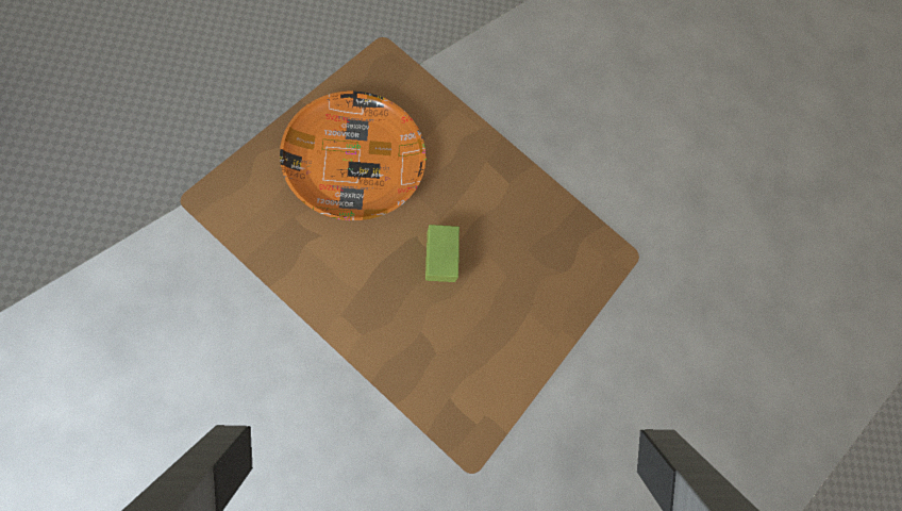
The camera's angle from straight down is 18 degrees.
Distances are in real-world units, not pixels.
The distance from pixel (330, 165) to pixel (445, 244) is 14 cm.
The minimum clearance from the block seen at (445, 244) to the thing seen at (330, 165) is 3 cm.
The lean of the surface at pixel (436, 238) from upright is 90 degrees.
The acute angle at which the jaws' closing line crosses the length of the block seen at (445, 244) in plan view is 89 degrees.
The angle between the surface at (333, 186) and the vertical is 90 degrees.
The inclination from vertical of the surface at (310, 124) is 61 degrees.
